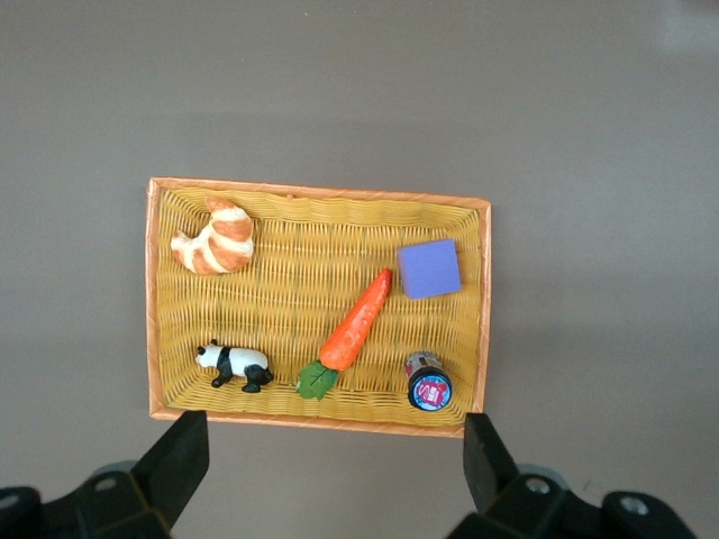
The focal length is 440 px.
What's the distance to the surface at 401,386 from the camera position? Roughly is fine.
Answer: Somewhere near 567 mm.
How much distance lies between the surface at 655,380 and the surface at 551,411, point to point? Roughly is fine.
Answer: About 146 mm apart.
How far does the surface at 546,288 lie from the point of view of this shot? Roughly is fine.
Answer: Somewhere near 568 mm.
What's the range from the camera to the surface at 274,236? Roughly is fine.
Answer: Around 557 mm.
From the camera, how far is the surface at 578,142? Roughly is fine.
Answer: I'd estimate 554 mm.
Depth of the surface at 655,380 from the viewer? Roughly is fine.
Answer: It's roughly 578 mm from the lens.
How distant is the surface at 546,288 from the surface at 578,142? Roughly is fine.
Answer: It's about 191 mm.
